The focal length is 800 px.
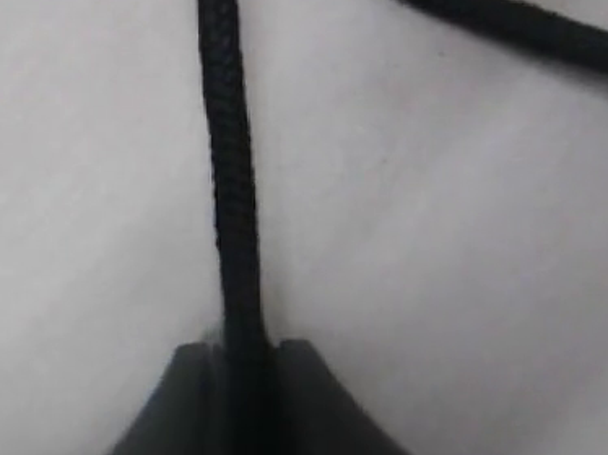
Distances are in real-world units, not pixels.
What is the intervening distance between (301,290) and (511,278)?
3.3 centimetres

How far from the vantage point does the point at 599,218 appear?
0.128 meters

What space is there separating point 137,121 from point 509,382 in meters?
0.072

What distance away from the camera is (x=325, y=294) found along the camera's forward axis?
0.127m

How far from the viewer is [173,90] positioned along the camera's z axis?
0.131 meters

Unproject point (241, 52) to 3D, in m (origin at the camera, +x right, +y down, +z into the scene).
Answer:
(-0.010, -0.029, 0.131)

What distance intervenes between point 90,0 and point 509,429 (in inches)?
3.79

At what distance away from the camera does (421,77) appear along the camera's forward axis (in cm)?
13.0

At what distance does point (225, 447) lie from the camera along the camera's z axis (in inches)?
3.90

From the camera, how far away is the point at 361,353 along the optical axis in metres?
0.127

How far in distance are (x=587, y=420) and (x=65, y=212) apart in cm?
8.8

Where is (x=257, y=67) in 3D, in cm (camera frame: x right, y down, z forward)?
(-0.8, -2.6, 13.1)

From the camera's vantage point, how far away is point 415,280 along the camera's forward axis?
0.128 metres

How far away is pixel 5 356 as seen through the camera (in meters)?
0.127

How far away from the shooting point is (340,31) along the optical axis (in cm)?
13.1

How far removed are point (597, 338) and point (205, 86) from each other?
0.238 ft

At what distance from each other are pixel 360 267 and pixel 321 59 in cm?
3.4

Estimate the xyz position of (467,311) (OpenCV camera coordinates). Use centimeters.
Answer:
(2.5, 1.3, 12.7)
